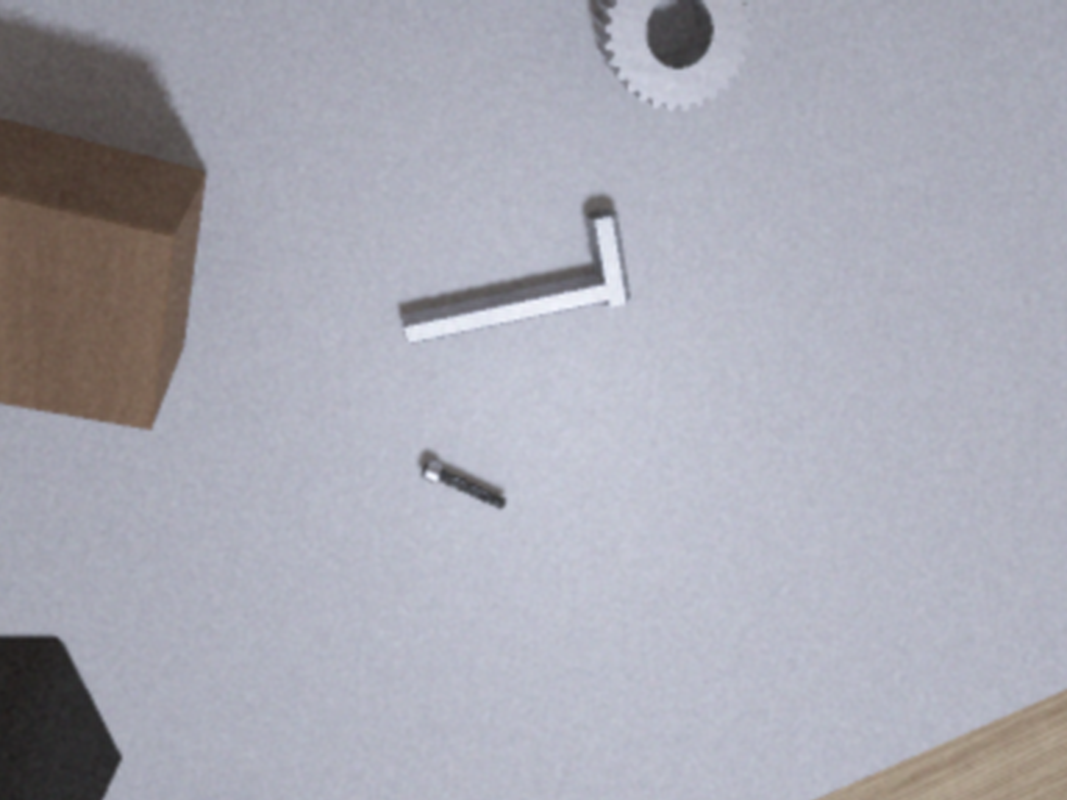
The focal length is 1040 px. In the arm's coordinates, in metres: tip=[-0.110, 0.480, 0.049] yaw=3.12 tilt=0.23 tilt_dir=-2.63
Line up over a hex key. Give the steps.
Hex key: at (537, 298)
Spot straight below the gripper: (510, 244)
Error right in the picture ≈ 0.004 m
Error up in the picture ≈ -0.009 m
Picture right, in the arm's axes = (cos(yaw), sin(yaw)) = (cos(3.12), sin(3.12)) = (-1.000, 0.022)
Picture up, in the arm's axes = (-sin(yaw), cos(yaw)) = (-0.022, -1.000)
Move = error right · picture right + error up · picture up = 0.004 · (-1.000, 0.022) + (-0.009) · (-0.022, -1.000) = (-0.004, 0.009) m
Goal = tip + move = (-0.110, 0.480) + (-0.004, 0.009) = (-0.114, 0.489) m
Distance to move = √((-0.004)² + 0.009²) = 0.010 m
Lined up before moving (within 0.02 m)? 0.010 < 0.02, so yes
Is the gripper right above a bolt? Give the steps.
Bolt: at (459, 484)
Spot straight below the gripper: (510, 244)
Error right in the picture ≈ -0.014 m
Error up in the picture ≈ -0.050 m
Picture right, in the arm's axes = (cos(yaw), sin(yaw)) = (cos(3.12), sin(3.12)) = (-1.000, 0.022)
Picture up, in the arm's axes = (-sin(yaw), cos(yaw)) = (-0.022, -1.000)
Move = error right · picture right + error up · picture up = -0.014 · (-1.000, 0.022) + (-0.050) · (-0.022, -1.000) = (0.015, 0.050) m
Goal = tip + move = (-0.110, 0.480) + (0.015, 0.050) = (-0.095, 0.530) m
Distance to move = √(0.015² + 0.050²) = 0.052 m
Lined up (within 0.02 m)? 0.052 ≥ 0.02, so no
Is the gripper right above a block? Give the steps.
Block: at (48, 270)
Spot straight below the gripper: (510, 244)
Error right in the picture ≈ -0.069 m
Error up in the picture ≈ 0.012 m (as if seen from straight overhead; perspective puts the point's pixel below the landing spot)
Picture right, in the arm's axes = (cos(yaw), sin(yaw)) = (cos(3.12), sin(3.12)) = (-1.000, 0.022)
Picture up, in the arm's axes = (-sin(yaw), cos(yaw)) = (-0.022, -1.000)
Move = error right · picture right + error up · picture up = -0.069 · (-1.000, 0.022) + 0.012 · (-0.022, -1.000) = (0.069, -0.014) m
Goal = tip + move = (-0.110, 0.480) + (0.069, -0.014) = (-0.041, 0.466) m
Distance to move = √(0.069² + (-0.014)²) = 0.070 m
Lined up (within 0.02 m)? 0.070 ≥ 0.02, so no
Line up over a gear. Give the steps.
Gear: at (682, 65)
Spot straight below the gripper: (510, 244)
Error right in the picture ≈ 0.030 m
Error up in the picture ≈ 0.034 m
Picture right, in the arm's axes = (cos(yaw), sin(yaw)) = (cos(3.12), sin(3.12)) = (-1.000, 0.022)
Picture up, in the arm's axes = (-sin(yaw), cos(yaw)) = (-0.022, -1.000)
Move = error right · picture right + error up · picture up = 0.030 · (-1.000, 0.022) + 0.034 · (-0.022, -1.000) = (-0.031, -0.033) m
Goal = tip + move = (-0.110, 0.480) + (-0.031, -0.033) = (-0.141, 0.447) m
Distance to move = √((-0.031)² + (-0.033)²) = 0.045 m
Lined up before moving (within 0.02 m)? 0.045 ≥ 0.02, so no
